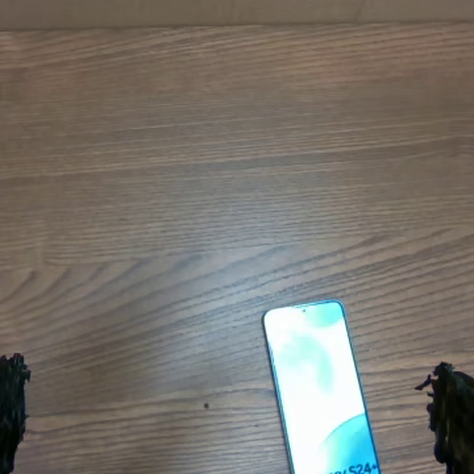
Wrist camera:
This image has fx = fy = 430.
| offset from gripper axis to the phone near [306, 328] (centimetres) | right by 6.6 / down by 17.0 |
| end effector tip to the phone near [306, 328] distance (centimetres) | 30.1 |
